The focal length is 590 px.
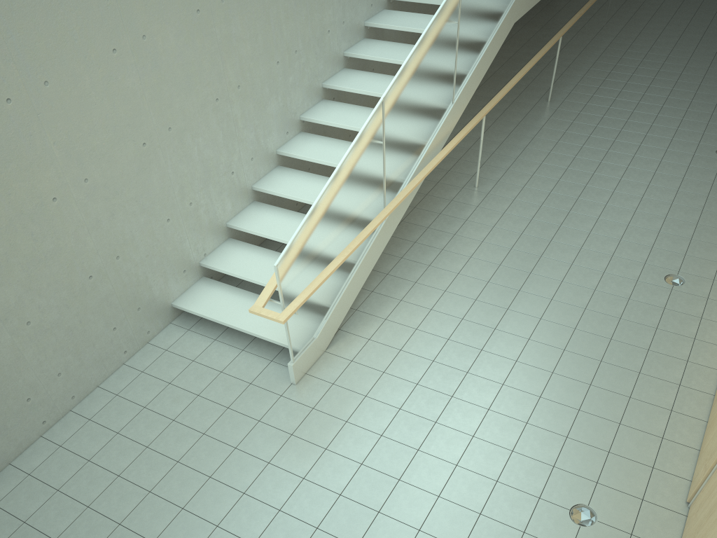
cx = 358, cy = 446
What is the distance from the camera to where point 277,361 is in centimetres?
534

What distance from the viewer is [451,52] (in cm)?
551

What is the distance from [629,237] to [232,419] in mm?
4597

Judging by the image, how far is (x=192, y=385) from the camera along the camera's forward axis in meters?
5.20

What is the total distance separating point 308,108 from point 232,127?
51.2 inches

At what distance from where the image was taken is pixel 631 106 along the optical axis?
833cm

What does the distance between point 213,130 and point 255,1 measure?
45.4 inches

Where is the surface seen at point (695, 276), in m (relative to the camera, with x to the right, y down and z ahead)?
(3.31, -1.67, 5.84)

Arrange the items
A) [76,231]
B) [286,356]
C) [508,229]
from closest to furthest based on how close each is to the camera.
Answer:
[76,231] < [286,356] < [508,229]

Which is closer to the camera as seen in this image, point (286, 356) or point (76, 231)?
point (76, 231)

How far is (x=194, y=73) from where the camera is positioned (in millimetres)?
4947

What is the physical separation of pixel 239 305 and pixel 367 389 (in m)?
1.56

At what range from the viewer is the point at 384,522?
4224 mm

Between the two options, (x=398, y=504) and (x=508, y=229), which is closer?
(x=398, y=504)

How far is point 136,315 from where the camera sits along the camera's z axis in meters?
5.35

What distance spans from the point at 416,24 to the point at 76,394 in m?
5.48

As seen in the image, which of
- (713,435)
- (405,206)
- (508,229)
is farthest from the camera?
(508,229)

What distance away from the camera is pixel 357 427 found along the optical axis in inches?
189

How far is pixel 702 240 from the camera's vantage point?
20.4 ft

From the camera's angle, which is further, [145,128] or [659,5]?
[659,5]

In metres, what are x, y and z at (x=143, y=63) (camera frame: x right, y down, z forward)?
(-1.63, -2.90, 4.50)

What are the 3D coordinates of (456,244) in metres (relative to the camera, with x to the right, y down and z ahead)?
(1.06, -2.18, 6.38)

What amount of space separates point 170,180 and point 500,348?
3.22 metres
